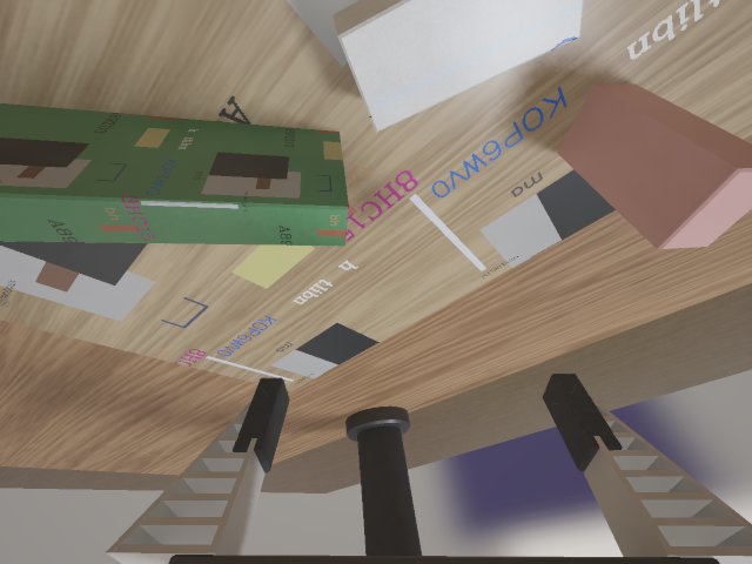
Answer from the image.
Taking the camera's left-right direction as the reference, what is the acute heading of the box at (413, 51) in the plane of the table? around 22 degrees
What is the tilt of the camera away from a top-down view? around 50 degrees
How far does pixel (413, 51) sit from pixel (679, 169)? around 97 mm
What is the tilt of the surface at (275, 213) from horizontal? around 1 degree
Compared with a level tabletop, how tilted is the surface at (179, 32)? around 0 degrees
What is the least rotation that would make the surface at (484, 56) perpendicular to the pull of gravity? around 0 degrees
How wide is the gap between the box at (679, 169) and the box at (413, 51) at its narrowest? around 43 mm
